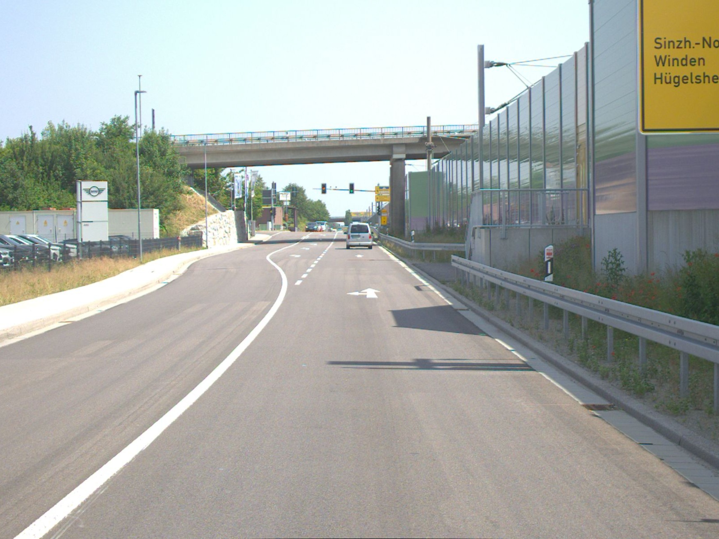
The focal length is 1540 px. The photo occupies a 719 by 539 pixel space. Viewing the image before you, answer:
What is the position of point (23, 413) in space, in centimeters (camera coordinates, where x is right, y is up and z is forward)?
(-309, -132, 1417)

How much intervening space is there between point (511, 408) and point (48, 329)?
14.1m

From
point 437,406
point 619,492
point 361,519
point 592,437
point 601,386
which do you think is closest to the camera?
point 361,519

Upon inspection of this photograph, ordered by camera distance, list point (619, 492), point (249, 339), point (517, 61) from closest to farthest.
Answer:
point (619, 492) < point (249, 339) < point (517, 61)

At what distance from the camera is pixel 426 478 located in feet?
33.4

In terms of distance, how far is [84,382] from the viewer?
17079 millimetres

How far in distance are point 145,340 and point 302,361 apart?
189 inches

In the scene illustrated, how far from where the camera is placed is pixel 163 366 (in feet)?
61.2

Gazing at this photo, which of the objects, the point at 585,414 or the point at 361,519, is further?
the point at 585,414

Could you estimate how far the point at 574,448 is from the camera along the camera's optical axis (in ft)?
38.3

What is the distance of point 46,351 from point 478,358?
6.21 meters

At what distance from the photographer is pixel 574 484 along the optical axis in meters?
10.1

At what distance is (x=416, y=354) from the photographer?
20.3 meters

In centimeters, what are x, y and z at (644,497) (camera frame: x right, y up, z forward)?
(176, -140, 953)

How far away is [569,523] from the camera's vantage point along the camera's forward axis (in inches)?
341

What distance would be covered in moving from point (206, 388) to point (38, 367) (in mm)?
3785

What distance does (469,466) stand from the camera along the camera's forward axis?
35.2 feet

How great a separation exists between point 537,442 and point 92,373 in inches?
297

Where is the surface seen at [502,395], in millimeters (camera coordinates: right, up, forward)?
(1426, -1253, 15348)

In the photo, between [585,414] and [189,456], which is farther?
[585,414]

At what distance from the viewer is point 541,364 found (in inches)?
734

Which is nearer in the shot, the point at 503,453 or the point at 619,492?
the point at 619,492

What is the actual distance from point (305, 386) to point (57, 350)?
6625mm
